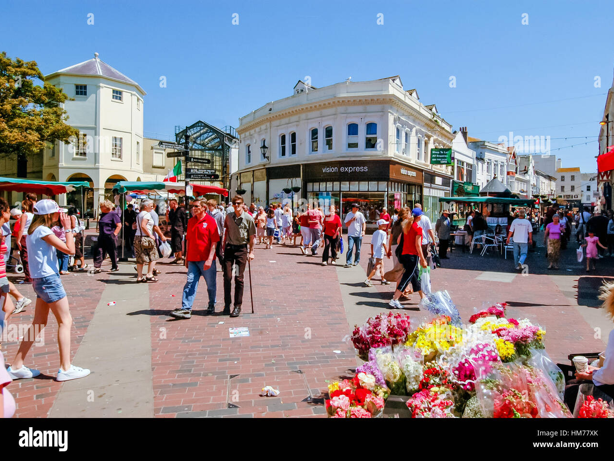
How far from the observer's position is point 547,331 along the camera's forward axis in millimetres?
5917

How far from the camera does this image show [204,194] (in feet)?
97.8

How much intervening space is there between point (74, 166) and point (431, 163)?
30.0m

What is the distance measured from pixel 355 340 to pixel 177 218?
9268 mm

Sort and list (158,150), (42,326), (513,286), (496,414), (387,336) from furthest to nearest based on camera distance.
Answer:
(158,150) → (513,286) → (42,326) → (387,336) → (496,414)

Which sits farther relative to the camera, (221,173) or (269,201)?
(221,173)

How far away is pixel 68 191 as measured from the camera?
47.9ft

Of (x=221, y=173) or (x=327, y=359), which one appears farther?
(x=221, y=173)

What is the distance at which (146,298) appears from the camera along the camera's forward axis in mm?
7796

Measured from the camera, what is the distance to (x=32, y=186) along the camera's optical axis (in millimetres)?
13062

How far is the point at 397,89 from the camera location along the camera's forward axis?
94.2 feet

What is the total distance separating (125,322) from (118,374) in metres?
2.01

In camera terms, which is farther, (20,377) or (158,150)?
(158,150)

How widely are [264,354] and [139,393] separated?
1494 mm

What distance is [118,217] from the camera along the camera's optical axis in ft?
34.8

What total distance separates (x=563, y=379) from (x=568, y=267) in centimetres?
1206

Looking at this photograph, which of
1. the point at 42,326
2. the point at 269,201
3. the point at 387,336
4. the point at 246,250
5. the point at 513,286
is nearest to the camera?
the point at 387,336

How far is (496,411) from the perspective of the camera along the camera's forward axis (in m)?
2.35

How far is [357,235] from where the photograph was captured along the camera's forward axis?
1206 cm

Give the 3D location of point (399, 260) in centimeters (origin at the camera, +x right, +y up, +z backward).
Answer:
(170, -55, -761)

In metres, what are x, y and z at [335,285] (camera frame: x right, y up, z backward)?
(0.64, -1.25, -9.34)

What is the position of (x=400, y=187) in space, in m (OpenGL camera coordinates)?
(6.80, 3.15, -30.10)

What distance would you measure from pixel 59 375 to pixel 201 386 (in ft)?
4.81
